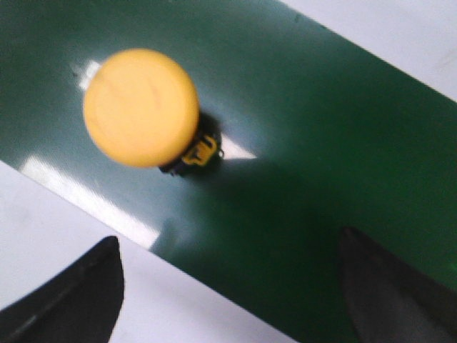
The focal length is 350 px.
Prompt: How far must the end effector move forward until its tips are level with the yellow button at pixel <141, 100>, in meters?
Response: Roughly 0.020m.

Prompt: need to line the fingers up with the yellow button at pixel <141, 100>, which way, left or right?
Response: Left.

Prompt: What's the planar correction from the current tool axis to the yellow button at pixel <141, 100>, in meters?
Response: Left: 0.031m; up: 0.049m.

